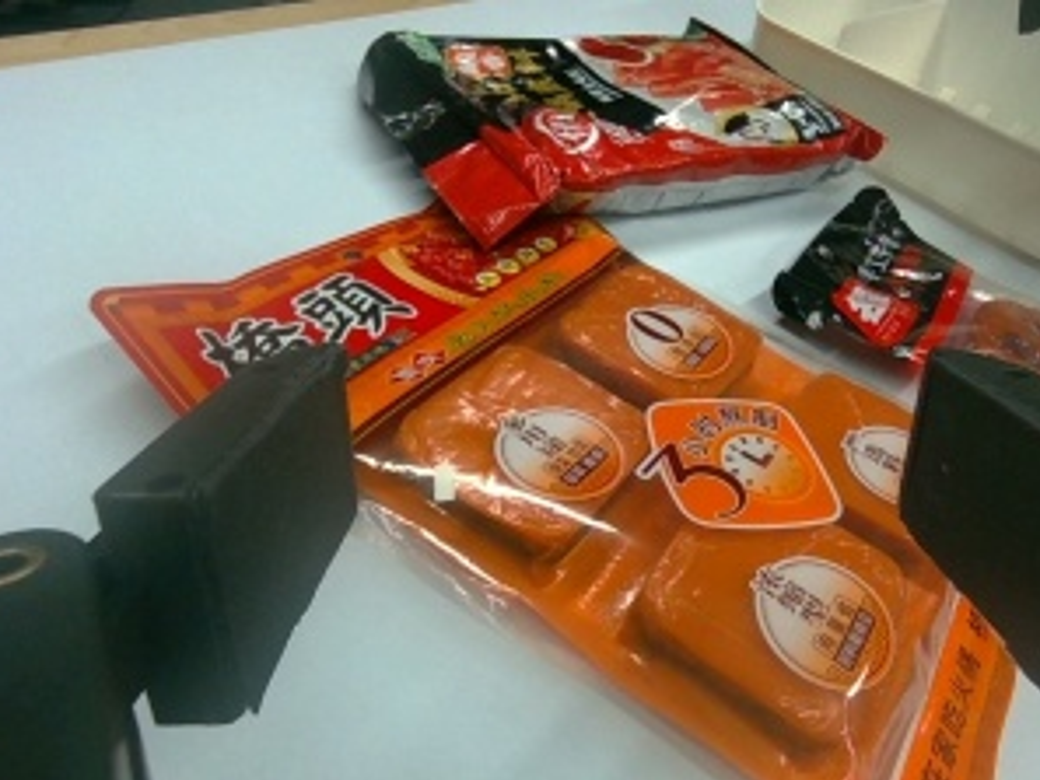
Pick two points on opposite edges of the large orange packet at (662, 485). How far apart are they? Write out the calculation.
Real size ≈ 19.8 cm
Endpoints: (437, 320), (999, 733)
Size in the image = √((999 − 437)² + (733 − 320)²) = 697 px
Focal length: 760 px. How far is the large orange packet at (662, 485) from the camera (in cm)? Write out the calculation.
Depth = focal length × real size ÷ size in the image = 760 × 19.8 ÷ 697 = 21.6 cm
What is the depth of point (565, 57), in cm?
39.0
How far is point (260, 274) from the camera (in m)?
0.253
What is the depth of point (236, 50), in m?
0.380
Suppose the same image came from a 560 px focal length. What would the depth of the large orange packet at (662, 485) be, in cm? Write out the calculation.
Depth = focal length × real size ÷ size in the image = 560 × 19.8 ÷ 697 = 15.9 cm
